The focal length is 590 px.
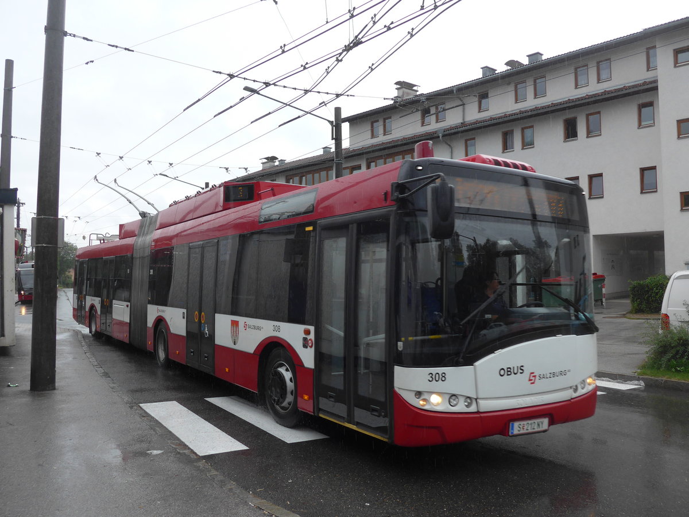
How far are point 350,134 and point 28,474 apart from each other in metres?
40.7

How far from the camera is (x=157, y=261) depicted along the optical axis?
1164 cm

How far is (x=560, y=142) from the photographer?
29.8m

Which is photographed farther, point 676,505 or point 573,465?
point 573,465

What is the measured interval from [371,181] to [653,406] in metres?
5.37

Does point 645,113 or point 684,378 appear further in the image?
point 645,113

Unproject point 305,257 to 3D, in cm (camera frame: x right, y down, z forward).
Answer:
(-43, -2, 650)

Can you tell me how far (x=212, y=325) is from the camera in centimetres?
891

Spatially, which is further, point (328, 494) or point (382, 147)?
point (382, 147)

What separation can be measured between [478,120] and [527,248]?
29071 mm

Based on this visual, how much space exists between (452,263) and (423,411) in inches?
48.0

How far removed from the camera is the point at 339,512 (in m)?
4.36

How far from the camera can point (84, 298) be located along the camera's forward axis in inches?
727

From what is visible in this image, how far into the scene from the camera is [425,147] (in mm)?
5727

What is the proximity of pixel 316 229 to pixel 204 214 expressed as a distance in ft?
14.0

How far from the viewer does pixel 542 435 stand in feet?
21.4

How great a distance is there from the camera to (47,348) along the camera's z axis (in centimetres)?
889

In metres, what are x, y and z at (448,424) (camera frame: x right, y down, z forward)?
(0.83, 1.34, 4.77)

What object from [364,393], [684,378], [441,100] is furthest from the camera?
[441,100]

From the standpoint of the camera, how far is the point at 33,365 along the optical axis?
8.77 meters

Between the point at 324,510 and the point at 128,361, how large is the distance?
367 inches

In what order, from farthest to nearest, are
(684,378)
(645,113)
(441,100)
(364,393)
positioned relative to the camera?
1. (441,100)
2. (645,113)
3. (684,378)
4. (364,393)

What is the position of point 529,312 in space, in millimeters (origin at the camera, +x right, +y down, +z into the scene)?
(1607, 467, 5152)
